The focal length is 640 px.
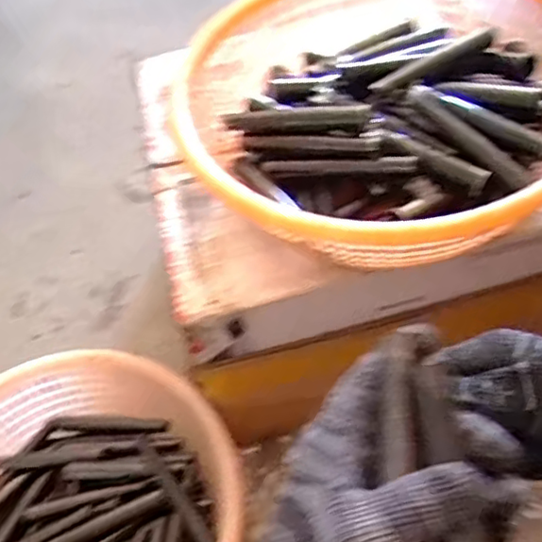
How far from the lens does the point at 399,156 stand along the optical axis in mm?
605

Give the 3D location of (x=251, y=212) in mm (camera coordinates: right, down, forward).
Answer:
(-16, -47, 520)

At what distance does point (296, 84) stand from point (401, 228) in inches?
10.13

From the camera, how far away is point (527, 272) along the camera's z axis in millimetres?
664

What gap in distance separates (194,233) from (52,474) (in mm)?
361

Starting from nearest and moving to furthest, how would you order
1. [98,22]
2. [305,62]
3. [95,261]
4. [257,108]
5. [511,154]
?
[511,154], [257,108], [305,62], [95,261], [98,22]

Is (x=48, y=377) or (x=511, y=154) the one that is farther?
(x=48, y=377)

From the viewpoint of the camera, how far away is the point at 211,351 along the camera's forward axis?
0.649 m

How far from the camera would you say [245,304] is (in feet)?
2.005

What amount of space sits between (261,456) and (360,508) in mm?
596

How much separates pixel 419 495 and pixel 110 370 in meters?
0.612

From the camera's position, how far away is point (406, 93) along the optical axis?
0.621 metres

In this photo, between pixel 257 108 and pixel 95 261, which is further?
pixel 95 261

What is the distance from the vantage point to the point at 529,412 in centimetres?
31.6

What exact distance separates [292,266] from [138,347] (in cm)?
47.8

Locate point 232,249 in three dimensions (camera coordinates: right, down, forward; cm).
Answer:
(-3.9, -2.2, 65.8)

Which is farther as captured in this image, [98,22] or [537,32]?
[98,22]

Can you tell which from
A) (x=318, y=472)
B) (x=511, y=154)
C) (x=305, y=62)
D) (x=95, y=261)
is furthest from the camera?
(x=95, y=261)

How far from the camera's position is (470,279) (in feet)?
2.150

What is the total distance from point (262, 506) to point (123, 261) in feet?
1.477

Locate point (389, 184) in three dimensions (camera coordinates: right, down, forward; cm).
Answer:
(11.4, -8.3, 61.5)

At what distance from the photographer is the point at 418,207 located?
59.0cm

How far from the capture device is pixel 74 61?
5.574ft
